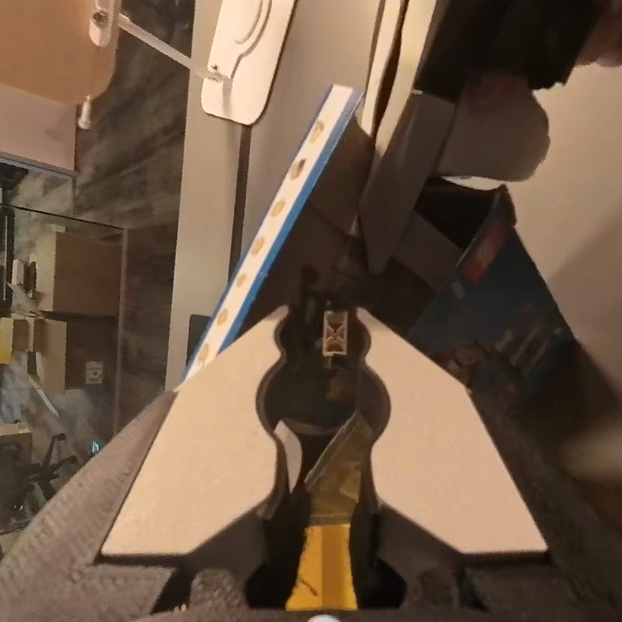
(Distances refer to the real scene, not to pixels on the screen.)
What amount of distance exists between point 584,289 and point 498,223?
0.442 feet

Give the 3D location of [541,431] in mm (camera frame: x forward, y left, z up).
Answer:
(252, -145, -78)

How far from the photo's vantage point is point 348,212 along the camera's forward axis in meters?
0.152

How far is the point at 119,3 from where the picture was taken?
43.9 cm

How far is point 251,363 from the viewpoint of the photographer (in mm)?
104

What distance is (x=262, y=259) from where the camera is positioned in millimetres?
144

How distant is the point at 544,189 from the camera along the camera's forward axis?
0.888 ft

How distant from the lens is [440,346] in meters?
0.163

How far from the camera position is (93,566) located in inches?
2.34

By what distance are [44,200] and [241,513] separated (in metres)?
5.352

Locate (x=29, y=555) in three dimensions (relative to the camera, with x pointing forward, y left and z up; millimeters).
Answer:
(61, 42, -37)

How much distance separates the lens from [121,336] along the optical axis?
280.0 centimetres

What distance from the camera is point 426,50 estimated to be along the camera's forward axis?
12.6cm

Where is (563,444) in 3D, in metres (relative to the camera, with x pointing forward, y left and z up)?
(0.241, -0.153, -0.083)
